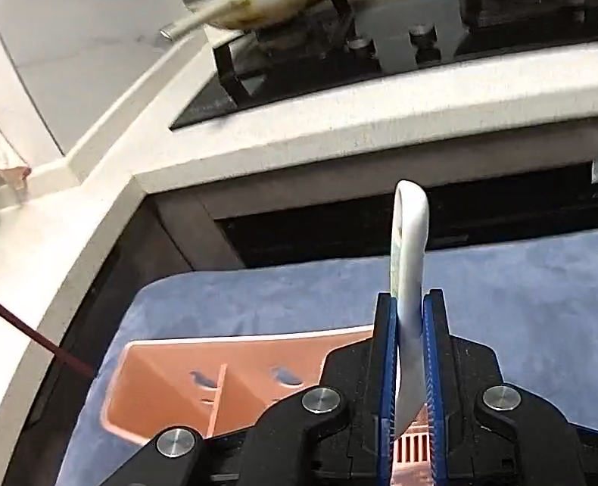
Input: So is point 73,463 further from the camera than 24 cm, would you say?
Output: Yes
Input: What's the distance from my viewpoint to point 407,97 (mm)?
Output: Approx. 538 mm
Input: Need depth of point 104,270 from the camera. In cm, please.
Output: Approx. 62.2 cm
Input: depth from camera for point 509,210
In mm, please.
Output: Approx. 594 mm
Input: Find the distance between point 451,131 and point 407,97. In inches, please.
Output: Approx. 2.8 in
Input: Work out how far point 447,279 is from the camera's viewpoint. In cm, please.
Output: Approx. 39.4 cm
